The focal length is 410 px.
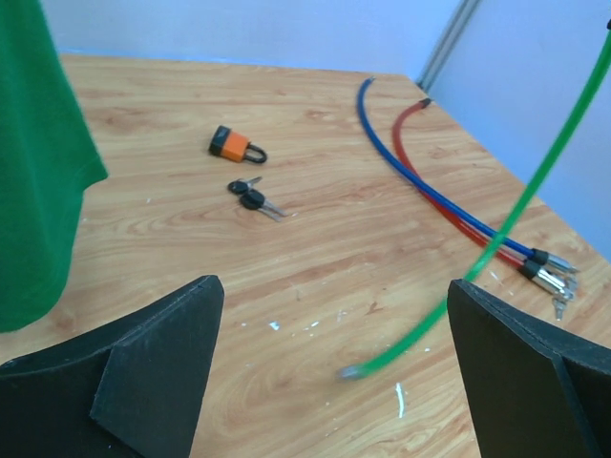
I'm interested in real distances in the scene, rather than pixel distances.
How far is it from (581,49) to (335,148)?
0.51 metres

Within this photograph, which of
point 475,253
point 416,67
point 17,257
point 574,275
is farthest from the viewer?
point 416,67

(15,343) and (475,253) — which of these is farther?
(475,253)

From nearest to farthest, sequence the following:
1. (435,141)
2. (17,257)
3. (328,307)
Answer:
(17,257) → (328,307) → (435,141)

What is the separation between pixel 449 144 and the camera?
0.79 metres

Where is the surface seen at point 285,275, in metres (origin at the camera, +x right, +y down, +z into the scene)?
(-0.020, 0.049, 0.438)

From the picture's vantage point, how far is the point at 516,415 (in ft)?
0.29

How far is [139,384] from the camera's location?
0.299ft

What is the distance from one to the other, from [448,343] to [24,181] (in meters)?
0.41

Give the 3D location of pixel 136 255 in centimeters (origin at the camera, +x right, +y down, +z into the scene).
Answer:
(-15.8, 2.5, 39.9)

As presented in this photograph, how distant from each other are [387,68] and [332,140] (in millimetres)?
376

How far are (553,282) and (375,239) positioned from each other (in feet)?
0.88

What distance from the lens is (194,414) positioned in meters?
0.12

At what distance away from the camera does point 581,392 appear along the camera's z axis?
0.06 meters

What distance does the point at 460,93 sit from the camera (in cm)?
94.1

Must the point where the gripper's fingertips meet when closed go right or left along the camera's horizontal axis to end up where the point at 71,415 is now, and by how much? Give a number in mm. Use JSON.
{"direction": "left", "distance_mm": 47}

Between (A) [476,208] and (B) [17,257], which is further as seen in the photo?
(A) [476,208]

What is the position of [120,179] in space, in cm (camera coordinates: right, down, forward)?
(-19.8, -5.3, 45.7)

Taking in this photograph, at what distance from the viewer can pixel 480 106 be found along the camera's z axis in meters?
0.91

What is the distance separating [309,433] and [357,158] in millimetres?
421

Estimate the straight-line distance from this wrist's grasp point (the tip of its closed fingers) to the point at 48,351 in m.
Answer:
0.09

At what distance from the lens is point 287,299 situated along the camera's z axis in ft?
1.37

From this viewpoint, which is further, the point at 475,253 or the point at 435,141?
the point at 435,141

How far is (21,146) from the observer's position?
0.18 meters

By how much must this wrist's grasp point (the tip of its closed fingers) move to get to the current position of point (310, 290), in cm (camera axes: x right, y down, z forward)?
(-0.3, 4.5, 28.6)

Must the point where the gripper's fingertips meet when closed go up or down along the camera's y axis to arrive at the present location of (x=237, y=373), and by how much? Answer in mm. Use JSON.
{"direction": "down", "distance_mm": 101}

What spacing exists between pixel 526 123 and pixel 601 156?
16.2cm
